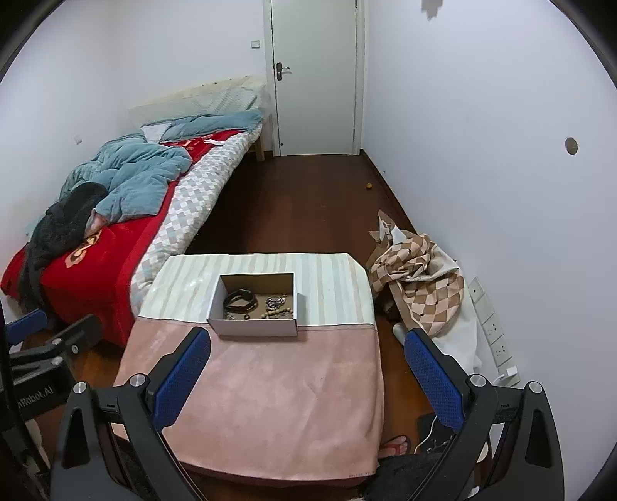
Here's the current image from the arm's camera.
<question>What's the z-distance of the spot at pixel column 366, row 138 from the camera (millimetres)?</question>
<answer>about 2091 millimetres</answer>
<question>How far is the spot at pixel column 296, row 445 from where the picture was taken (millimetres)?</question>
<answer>about 320 millimetres</answer>
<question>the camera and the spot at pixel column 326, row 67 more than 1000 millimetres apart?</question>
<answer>yes</answer>
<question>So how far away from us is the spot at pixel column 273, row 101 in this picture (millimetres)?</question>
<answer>about 1901 millimetres</answer>
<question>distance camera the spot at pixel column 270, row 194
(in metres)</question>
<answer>about 1.778 metres</answer>
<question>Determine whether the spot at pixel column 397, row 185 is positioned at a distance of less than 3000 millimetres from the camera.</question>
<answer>yes</answer>
